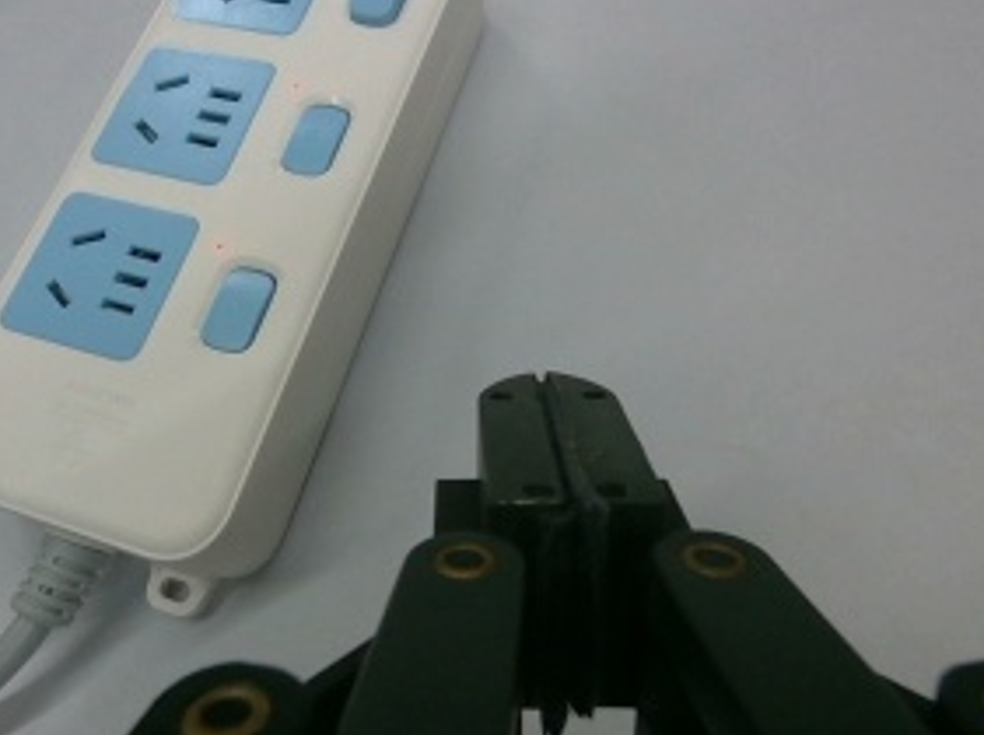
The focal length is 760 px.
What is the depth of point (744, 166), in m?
0.184
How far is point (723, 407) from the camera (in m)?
0.163
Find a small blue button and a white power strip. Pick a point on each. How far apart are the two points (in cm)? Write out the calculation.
Small blue button: pixel (246, 295), depth ~ 15.3 cm
White power strip: pixel (127, 421), depth ~ 14.6 cm
Difference in the image plane ~ 3.3 cm
Depth difference = 15.3 - 14.6 = 0.7 cm
Straight-line distance = sqrt(difference in the image plane**2 + depth difference**2) = sqrt(3.3**2 + 0.7**2) = 3.4 cm
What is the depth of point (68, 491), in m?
0.142
